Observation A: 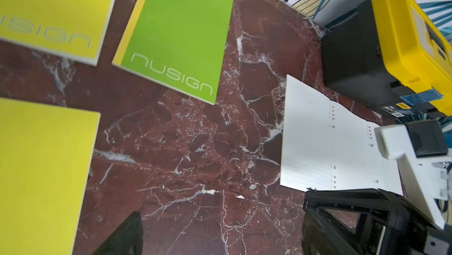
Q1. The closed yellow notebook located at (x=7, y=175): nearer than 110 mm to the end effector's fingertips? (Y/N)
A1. N.

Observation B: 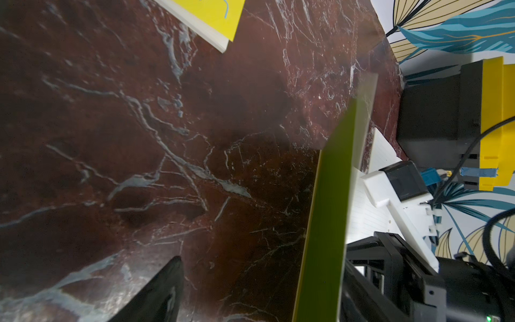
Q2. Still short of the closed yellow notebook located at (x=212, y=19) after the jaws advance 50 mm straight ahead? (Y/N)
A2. Y.

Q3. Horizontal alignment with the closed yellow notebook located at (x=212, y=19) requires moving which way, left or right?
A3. Left, no doubt.

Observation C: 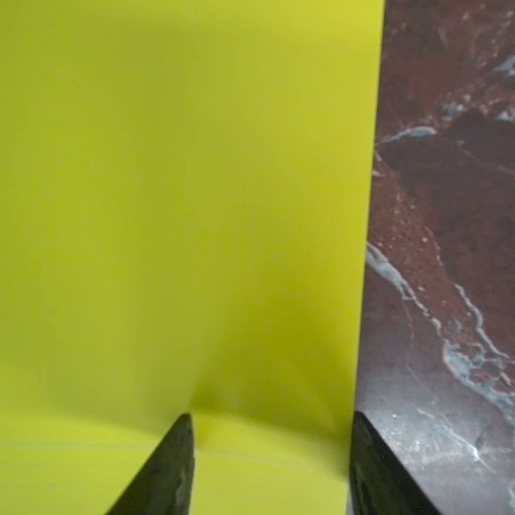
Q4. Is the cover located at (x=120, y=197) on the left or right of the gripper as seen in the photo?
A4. Left.

